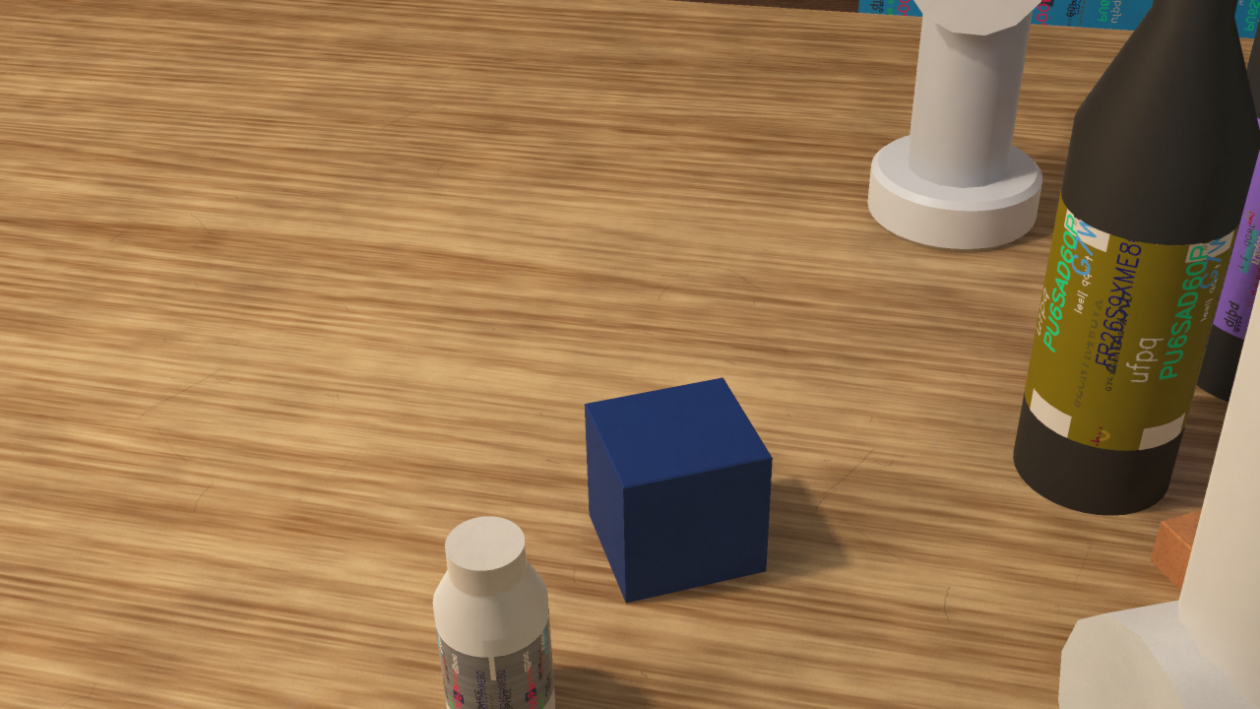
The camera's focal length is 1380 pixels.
### In terms of depth, which comes first from the camera: the surface at (912, 261) or the bottle seen at (493, 620)?
bottle seen at (493, 620)

### I need to know which of the surface at (731, 101) and the box seen at (677, 488) is farther from the camera.
surface at (731, 101)

### Work out how far the surface at (1067, 605) is from the camera's viewpoint. (Unit: inches)
24.2

### Okay, the surface at (441, 12) versus the surface at (663, 156): which one's closer to the camera?
surface at (663, 156)

### I'm wondering how far the bottle seen at (493, 620) is from the box seen at (677, 488). (Unit: inches)
4.4

